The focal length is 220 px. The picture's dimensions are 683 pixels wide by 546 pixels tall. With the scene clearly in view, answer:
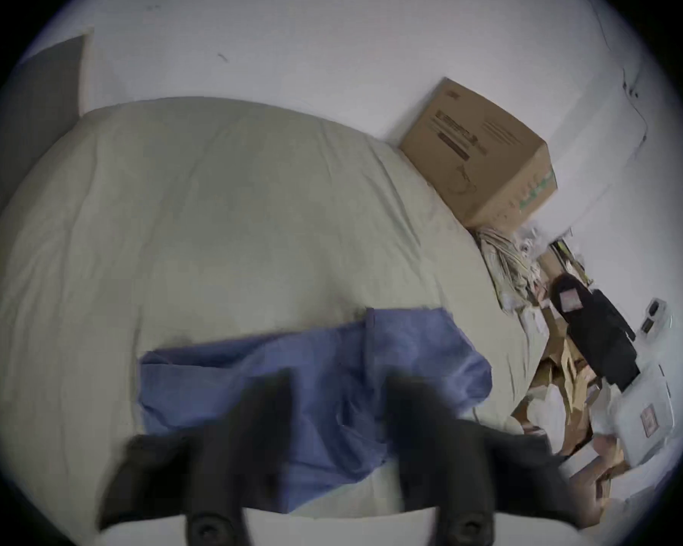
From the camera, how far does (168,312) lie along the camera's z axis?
0.177 metres

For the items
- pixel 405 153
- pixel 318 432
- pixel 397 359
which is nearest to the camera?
pixel 318 432

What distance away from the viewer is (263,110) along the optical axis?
58.9 cm

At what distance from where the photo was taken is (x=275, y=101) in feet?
2.161

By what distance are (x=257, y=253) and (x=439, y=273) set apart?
14.89 inches

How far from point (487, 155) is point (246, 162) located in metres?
0.840

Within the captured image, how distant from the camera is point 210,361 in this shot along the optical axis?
169 millimetres

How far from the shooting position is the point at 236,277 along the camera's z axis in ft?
0.782

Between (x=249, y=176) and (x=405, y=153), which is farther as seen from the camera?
(x=405, y=153)

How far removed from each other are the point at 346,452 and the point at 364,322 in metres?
0.159

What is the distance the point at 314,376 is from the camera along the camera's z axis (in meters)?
0.198

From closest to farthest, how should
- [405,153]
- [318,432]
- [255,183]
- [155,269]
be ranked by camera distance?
[318,432] → [155,269] → [255,183] → [405,153]

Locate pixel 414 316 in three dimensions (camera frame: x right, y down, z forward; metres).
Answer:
(0.115, 0.068, 0.323)

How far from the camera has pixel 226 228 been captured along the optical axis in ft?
0.878

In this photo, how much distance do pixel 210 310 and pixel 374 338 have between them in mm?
194

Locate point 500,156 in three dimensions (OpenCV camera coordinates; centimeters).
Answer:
(59.9, -44.5, 59.7)

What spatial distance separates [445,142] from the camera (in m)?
0.795

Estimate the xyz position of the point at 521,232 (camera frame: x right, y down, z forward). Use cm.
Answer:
(106.4, -24.9, 98.2)

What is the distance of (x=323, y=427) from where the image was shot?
174 mm

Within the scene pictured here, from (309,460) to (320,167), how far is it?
0.535 m

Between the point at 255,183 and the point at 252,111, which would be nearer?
the point at 255,183

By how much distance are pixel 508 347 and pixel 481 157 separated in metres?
0.703

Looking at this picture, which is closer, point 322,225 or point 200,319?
point 200,319
